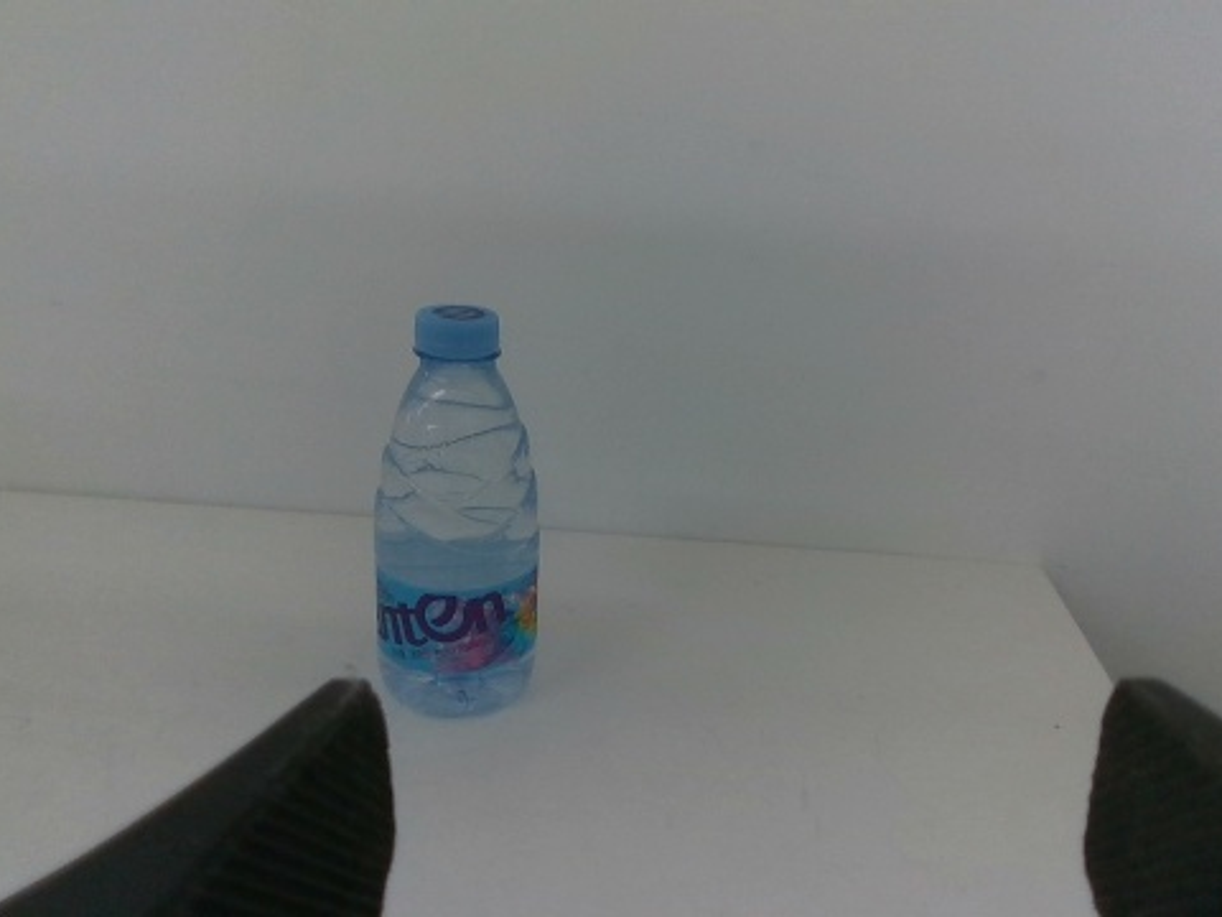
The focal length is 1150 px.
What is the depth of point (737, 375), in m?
0.630
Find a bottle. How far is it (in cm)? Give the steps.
Location: (459, 538)
Edges: (456, 306), (456, 714)
Size in pixels = 714 - 306 = 408 px
Physical size ≈ 16.5 cm
Distance = focal length × physical size / size in pixels = 1150 × 16.5 / 408 = 46.5 cm
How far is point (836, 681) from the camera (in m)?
0.525
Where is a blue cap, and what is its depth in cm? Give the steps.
Location: (459, 329)
Edges: (416, 333), (497, 333)
Size in pixels = 497 - 416 = 81 px
Physical size ≈ 3.0 cm
Distance = focal length × physical size / size in pixels = 1150 × 3.0 / 81 = 42.6 cm
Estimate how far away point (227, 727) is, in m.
0.453
